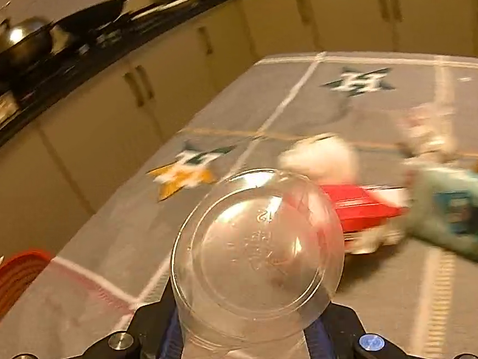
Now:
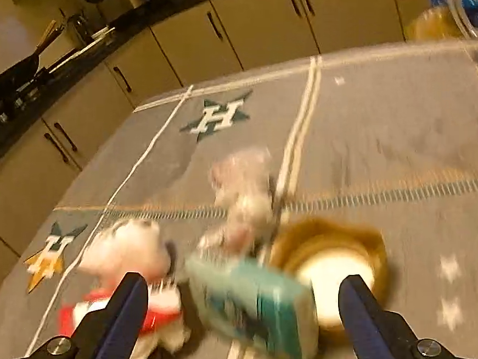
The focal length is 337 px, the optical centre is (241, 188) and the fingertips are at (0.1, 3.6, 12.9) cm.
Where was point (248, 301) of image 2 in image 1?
out of view
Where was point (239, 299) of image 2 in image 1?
[473, 191]
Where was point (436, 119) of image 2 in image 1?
out of view
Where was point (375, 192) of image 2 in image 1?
out of view
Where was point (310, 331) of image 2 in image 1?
out of view
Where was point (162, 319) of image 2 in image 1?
[390, 211]
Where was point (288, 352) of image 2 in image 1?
out of view
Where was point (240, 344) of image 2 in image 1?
[437, 246]
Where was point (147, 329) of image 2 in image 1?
[381, 220]
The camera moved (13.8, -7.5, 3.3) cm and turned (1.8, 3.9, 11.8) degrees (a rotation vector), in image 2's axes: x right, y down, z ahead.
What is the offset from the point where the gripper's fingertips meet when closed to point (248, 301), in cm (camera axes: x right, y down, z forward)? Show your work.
Same point in image 1: out of view, so can't triangulate
Depth ≈ 15.6 cm
Right of the camera ≈ 0.3 cm
Down from the camera ≈ 5.4 cm
Offset = (right, down, depth) - fingertips = (0.3, 5.4, 15.6) - (0.1, 3.6, 12.9) = (0.2, 1.8, 2.7) cm
If I closed now, would that point be between the fingertips? no
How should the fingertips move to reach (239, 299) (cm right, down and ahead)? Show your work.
Same point in image 1: (473, 191)
Lens distortion: too large to triangulate
Depth ≈ 16.0 cm
Right of the camera ≈ -0.1 cm
Down from the camera ≈ 5.5 cm
Offset = (right, down, depth) - fingertips = (-0.1, 5.5, 16.0) - (0.1, 3.6, 12.9) = (-0.2, 1.9, 3.1) cm
If I closed now, would that point be between the fingertips? no
